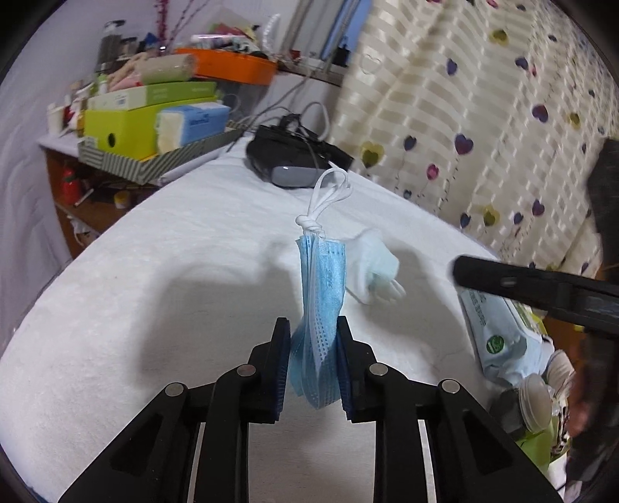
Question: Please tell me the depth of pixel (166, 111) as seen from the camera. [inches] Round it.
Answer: Looks like 11 in.

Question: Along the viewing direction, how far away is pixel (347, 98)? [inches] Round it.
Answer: 18 in from the camera.

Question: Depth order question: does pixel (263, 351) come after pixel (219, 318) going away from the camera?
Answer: No

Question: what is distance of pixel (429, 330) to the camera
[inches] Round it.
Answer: Close to 9 in.

